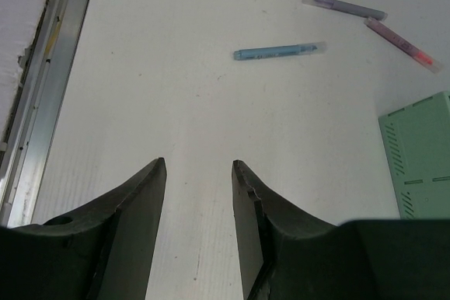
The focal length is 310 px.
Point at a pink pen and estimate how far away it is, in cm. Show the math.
Pixel: (377, 26)
Opposite edges: (365, 19), (440, 70)
Apparent size = √((440 − 365)² + (70 − 19)²) = 91 px
Physical size ≈ 12.6 cm
Depth = focal length × physical size / apparent size = 310 × 12.6 / 91 = 42.9 cm
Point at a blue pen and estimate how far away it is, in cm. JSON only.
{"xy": [309, 48], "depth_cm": 37.2}
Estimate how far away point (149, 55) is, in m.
0.332
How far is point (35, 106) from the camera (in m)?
0.304
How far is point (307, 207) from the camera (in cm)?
32.5
